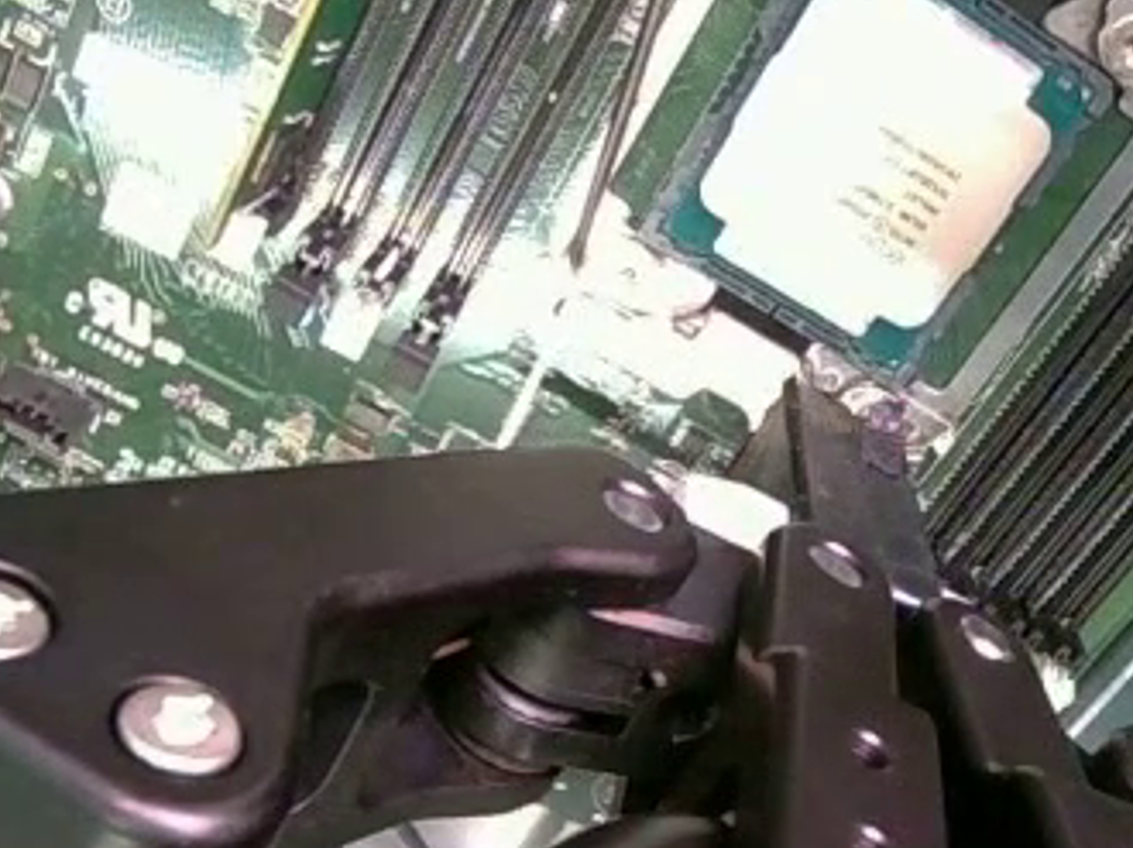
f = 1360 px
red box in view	no
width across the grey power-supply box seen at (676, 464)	not in the image
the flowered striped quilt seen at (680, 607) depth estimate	not in view
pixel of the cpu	(884, 152)
